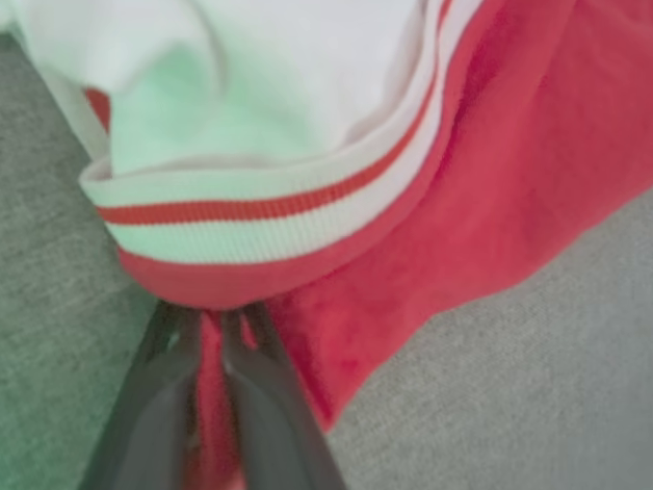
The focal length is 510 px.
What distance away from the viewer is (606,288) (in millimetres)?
188

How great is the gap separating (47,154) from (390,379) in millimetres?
99

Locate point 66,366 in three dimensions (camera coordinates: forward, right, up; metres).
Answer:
(0.088, -0.047, -0.023)

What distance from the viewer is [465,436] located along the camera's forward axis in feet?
0.50

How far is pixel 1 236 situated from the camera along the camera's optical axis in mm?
79

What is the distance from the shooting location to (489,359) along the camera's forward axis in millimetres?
157

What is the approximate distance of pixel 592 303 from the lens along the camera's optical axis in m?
0.18

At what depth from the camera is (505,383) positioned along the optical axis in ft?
0.53

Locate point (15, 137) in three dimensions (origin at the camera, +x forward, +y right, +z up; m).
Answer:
(0.079, -0.054, 0.018)

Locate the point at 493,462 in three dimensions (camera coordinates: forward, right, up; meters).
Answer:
(0.160, 0.045, -0.061)

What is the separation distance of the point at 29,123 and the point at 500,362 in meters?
0.14

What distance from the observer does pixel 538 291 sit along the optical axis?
16.8 cm

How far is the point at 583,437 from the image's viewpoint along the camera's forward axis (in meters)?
0.19

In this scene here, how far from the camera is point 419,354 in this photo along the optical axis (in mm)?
143
